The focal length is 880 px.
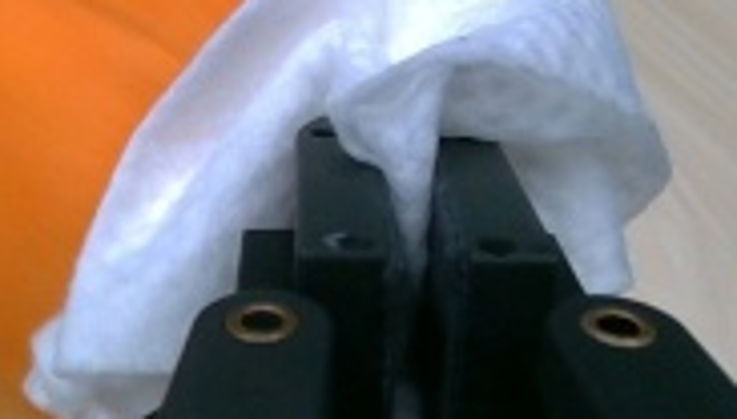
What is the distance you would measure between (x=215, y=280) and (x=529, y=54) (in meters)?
0.04

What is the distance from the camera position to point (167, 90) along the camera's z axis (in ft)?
0.34

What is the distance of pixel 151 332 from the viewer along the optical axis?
0.314 feet

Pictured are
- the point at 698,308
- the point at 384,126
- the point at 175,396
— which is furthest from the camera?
the point at 698,308

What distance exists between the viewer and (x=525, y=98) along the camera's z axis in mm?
95

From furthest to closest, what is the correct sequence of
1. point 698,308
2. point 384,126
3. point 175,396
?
point 698,308
point 384,126
point 175,396

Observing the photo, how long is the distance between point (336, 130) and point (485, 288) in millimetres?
26

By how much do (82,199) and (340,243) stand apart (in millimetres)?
40

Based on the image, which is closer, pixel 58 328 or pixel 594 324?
pixel 594 324

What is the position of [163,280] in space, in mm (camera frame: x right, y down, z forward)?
(-23, 8, 95)

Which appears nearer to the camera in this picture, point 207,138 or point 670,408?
point 670,408

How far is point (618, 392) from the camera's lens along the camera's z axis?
0.210 ft

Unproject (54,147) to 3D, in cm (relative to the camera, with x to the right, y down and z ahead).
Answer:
(-3.8, -0.8, 10.3)

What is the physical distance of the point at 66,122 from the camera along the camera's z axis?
10.3cm

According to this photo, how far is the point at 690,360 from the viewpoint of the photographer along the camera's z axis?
0.223ft

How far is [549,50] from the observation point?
0.10 meters

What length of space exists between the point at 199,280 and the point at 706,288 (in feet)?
0.57

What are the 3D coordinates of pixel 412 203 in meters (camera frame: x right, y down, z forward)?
(0.004, -0.001, 0.090)

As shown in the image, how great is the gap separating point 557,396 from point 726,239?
0.634 feet

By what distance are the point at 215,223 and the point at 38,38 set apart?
3.8cm

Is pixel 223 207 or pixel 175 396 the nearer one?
pixel 175 396

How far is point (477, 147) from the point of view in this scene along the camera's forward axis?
0.10 metres

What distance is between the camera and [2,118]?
0.11m
